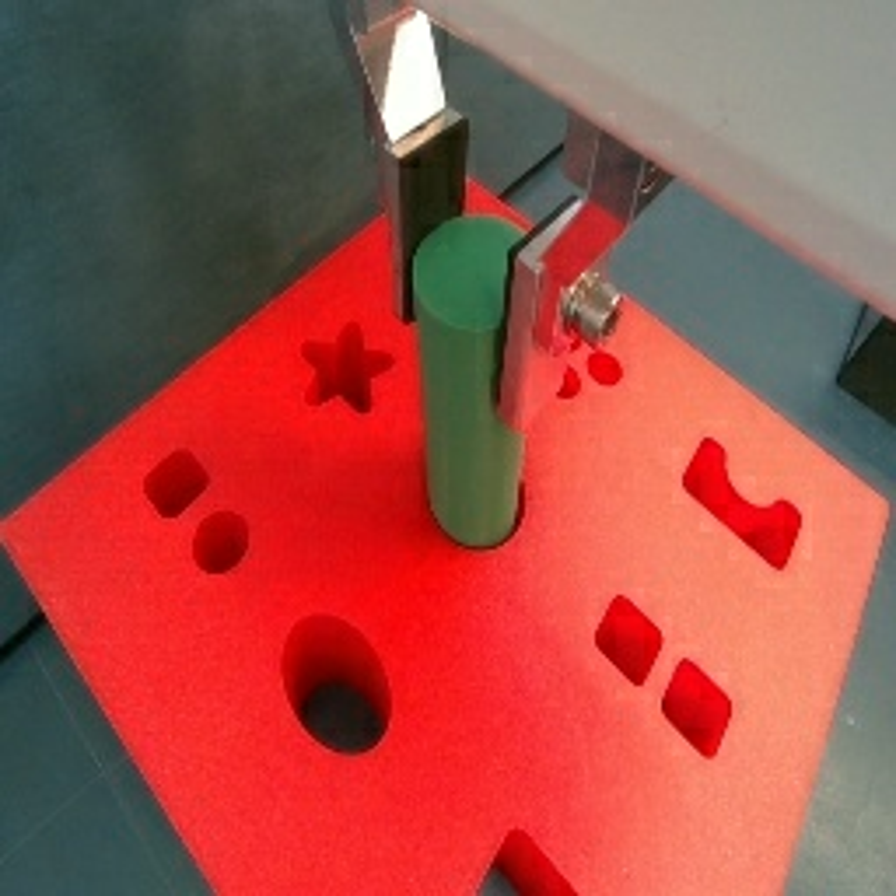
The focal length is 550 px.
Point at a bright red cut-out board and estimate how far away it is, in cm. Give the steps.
Position in the image: (673, 747)
Edges: (55, 483), (830, 715)
Apparent size = sqrt((830 - 55)**2 + (715 - 483)**2) = 809 px
Physical size ~ 25.9 cm
Distance = focal length * physical size / apparent size = 550 * 25.9 / 809 = 17.6 cm
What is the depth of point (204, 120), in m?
0.236
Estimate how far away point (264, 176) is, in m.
0.253
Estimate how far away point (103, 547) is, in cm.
17.5
